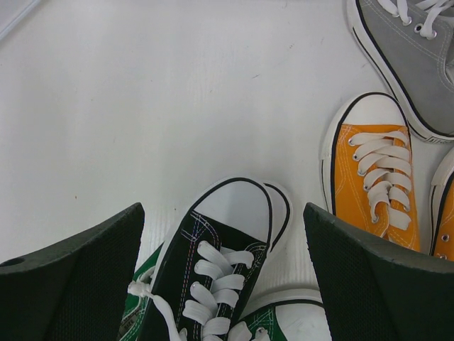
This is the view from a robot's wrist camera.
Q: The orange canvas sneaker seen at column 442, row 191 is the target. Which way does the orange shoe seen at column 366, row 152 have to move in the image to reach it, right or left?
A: right
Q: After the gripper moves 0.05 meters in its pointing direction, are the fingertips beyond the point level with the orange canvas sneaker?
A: no
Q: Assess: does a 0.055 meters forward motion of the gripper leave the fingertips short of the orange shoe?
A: yes
